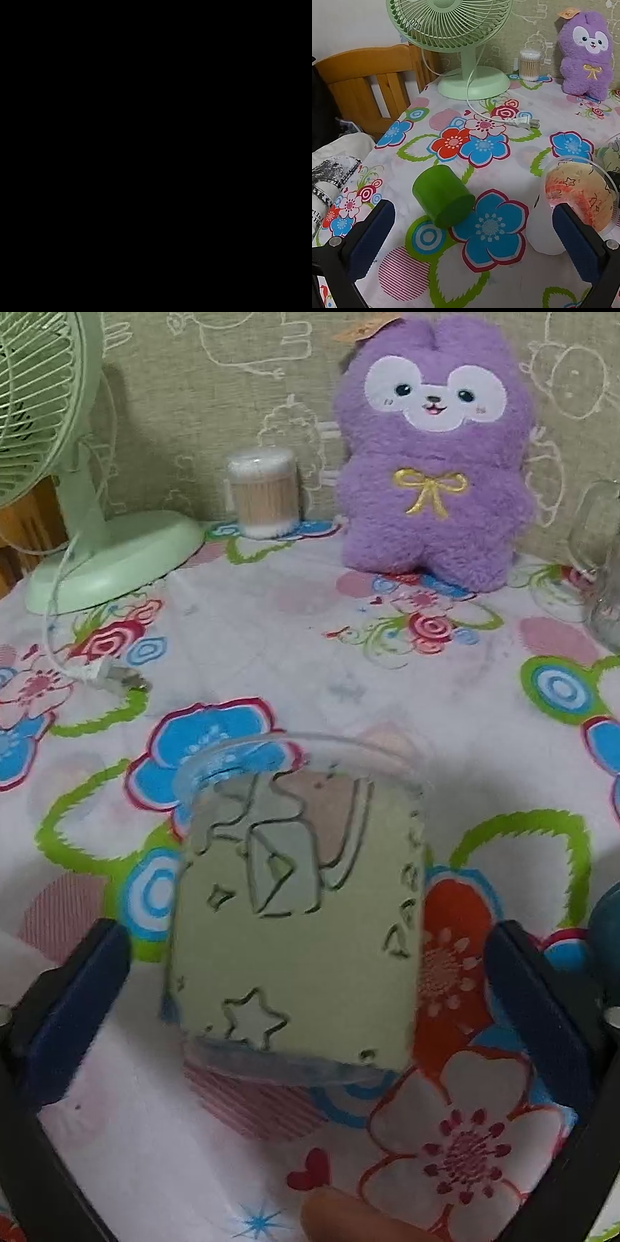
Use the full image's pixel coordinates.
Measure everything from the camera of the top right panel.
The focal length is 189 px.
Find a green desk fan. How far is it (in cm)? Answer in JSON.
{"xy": [450, 10], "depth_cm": 23.4}
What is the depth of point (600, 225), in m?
0.109
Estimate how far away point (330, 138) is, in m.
0.635
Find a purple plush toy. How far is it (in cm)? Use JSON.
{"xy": [586, 53], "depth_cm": 32.0}
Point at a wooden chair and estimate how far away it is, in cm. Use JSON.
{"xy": [369, 84], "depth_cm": 61.4}
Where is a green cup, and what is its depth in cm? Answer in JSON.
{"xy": [441, 199], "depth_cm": 16.6}
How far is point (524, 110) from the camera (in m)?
0.347
